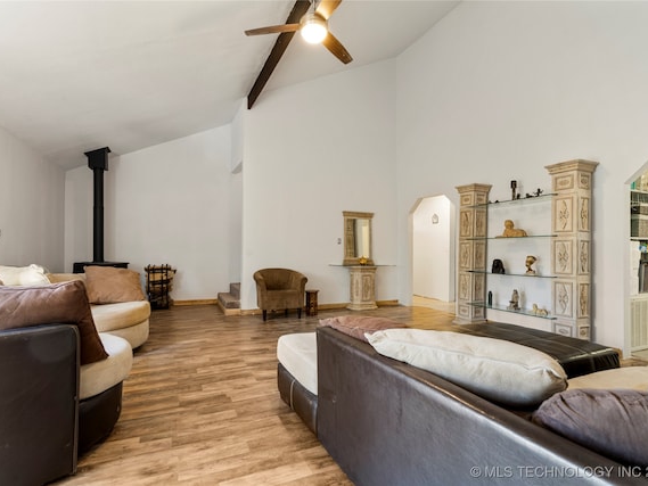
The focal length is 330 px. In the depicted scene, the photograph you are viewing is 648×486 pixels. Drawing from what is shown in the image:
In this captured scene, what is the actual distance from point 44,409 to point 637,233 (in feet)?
17.8

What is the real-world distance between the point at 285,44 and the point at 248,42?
424 millimetres

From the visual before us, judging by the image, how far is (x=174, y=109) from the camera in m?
4.92

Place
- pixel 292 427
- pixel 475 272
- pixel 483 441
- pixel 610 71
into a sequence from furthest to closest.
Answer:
pixel 475 272, pixel 610 71, pixel 292 427, pixel 483 441

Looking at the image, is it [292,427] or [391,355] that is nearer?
[391,355]

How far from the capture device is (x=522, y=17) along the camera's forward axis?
176 inches

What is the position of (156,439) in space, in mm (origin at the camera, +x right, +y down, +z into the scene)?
(-986, 1157, 1911)

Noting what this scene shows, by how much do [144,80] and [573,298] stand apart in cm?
545

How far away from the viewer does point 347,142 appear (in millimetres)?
6435

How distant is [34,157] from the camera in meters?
4.73

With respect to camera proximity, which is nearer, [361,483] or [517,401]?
[517,401]

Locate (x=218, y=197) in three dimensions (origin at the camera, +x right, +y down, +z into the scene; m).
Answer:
(-2.17, -0.93, 6.67)

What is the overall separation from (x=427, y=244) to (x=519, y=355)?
688 centimetres

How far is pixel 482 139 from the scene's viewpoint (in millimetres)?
5097

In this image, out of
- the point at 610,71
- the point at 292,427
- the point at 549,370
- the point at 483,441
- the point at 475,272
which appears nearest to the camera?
the point at 483,441

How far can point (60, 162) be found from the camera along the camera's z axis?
560cm

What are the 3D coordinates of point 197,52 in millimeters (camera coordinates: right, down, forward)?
(-1412, -2115, 3634)

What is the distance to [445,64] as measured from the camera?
5.70 metres

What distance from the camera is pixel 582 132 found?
153 inches

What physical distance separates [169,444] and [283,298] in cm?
333

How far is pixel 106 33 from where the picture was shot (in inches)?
110

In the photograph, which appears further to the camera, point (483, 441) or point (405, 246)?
point (405, 246)

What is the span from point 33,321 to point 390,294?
19.4ft
